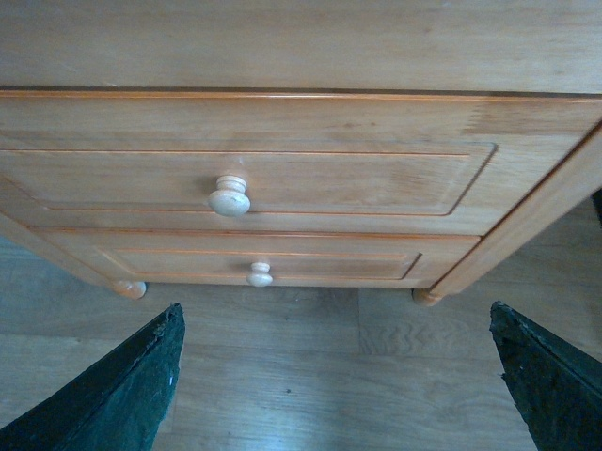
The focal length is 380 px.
the spot at (213, 198) vs the spot at (227, 355), which is further away The spot at (227, 355).
Is the gap between the camera and the spot at (293, 276) smaller than 21 centimetres? Reply YES or NO. NO.
At what distance from the camera does the spot at (338, 294) appear, in cm? Roughly 54.2 centimetres.
Can you tell me which is farther away, the spot at (258, 119) or the spot at (213, 43)? The spot at (258, 119).
What is the distance between the spot at (213, 198) and the spot at (227, 355), measured point to point, in cm? Roughly 35.0 centimetres.
What's the straight distance from the spot at (213, 43) over to the spot at (258, 119), in cm? Roughly 4.3 centimetres.
Range to the spot at (579, 260), in cm? Roughly 55.1 centimetres.
